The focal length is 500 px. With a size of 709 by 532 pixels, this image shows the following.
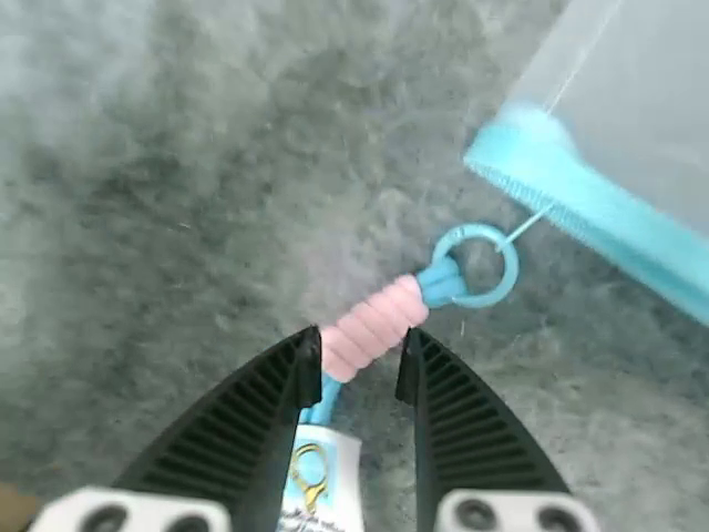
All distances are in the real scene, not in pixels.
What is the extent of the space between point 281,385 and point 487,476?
0.048 m

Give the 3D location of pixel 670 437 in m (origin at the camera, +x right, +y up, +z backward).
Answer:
(0.087, -0.049, -0.143)

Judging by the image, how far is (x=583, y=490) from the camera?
0.148 m

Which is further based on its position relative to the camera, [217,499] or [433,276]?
[433,276]

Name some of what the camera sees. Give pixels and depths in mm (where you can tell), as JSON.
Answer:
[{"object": "white tag", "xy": [316, 488]}, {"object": "blue ring", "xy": [479, 266]}, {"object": "pink coiled zipper strap", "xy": [372, 323], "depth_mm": 145}]

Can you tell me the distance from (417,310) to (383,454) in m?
0.047

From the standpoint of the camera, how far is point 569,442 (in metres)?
0.146

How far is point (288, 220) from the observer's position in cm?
14.8

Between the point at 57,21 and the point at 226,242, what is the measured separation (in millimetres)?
83

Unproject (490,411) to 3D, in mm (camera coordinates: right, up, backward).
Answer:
(25, -29, -100)

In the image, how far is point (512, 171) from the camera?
138 millimetres

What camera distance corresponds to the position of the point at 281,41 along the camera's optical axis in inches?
5.62

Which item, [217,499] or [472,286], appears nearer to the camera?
[217,499]

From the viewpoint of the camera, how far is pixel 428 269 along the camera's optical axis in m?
0.144

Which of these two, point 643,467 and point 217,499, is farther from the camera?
point 643,467

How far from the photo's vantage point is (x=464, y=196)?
0.466ft

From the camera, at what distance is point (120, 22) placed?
5.78 inches

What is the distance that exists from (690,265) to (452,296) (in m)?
0.063
